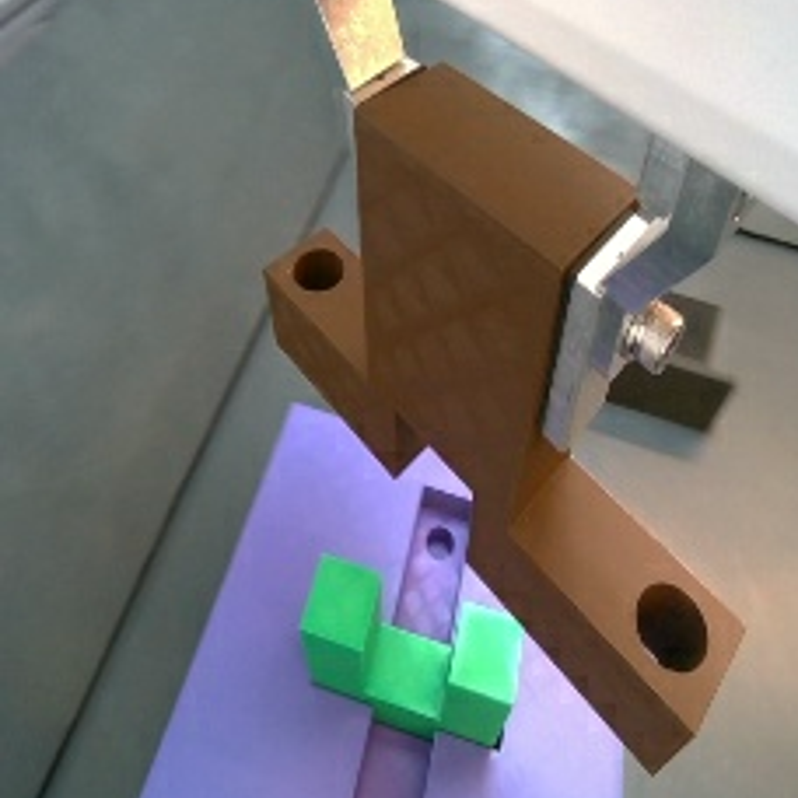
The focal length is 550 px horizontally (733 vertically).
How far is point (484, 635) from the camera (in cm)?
25.5
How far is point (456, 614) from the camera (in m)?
0.32
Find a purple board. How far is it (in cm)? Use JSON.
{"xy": [257, 768], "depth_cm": 27.0}
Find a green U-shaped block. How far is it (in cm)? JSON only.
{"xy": [411, 684], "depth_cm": 28.5}
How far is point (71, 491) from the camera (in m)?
0.33
